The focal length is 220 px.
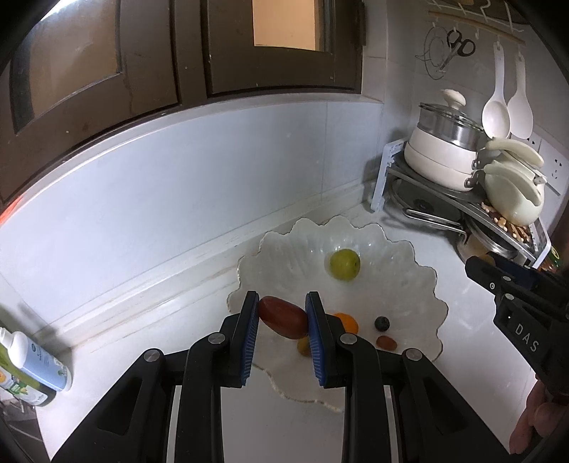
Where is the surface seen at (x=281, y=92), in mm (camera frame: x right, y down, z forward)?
(-1, -255, 313)

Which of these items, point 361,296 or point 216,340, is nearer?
point 216,340

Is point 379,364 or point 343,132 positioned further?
point 343,132

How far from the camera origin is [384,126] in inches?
16.67

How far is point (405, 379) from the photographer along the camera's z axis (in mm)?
52

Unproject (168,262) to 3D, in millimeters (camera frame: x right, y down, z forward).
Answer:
(-172, 32, 300)

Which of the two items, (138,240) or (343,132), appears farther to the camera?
(343,132)

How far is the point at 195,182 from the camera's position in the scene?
0.26 m

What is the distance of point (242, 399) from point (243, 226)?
259 millimetres

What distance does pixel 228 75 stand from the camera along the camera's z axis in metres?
0.25

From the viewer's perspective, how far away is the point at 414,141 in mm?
342

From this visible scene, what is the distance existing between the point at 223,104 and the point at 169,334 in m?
0.34

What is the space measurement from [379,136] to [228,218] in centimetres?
38.9

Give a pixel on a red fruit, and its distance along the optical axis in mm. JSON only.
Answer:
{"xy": [282, 316], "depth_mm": 109}

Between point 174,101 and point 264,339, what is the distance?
0.34 metres

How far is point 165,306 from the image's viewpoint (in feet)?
1.02

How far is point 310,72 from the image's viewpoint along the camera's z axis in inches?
12.46

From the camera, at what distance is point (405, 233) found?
0.43 m

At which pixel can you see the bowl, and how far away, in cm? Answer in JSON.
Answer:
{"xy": [423, 281], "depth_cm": 26.9}
